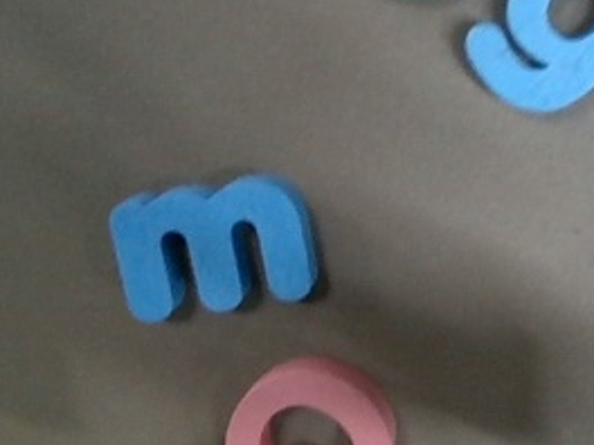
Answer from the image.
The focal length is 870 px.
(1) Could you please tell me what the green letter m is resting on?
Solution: The letter m is actually blue, and it is resting on a plain grey-brown surface.
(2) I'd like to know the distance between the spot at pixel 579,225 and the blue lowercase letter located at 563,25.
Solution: 1.5in
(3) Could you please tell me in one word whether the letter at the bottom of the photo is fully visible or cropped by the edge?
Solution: Cropped
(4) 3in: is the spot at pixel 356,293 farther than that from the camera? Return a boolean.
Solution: True
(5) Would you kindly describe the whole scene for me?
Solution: A few chunky toy-like letters are spread out on a plain grey-brown surface. A blue m lies near the middle, with part of another blue letter at the top right and part of a round pink piece at the bottom. Soft shadows fall across the surface.
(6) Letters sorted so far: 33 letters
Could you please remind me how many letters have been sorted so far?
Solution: 33 letters
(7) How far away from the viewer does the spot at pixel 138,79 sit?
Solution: 6.9in
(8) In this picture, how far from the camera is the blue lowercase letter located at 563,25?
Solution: 6.1in
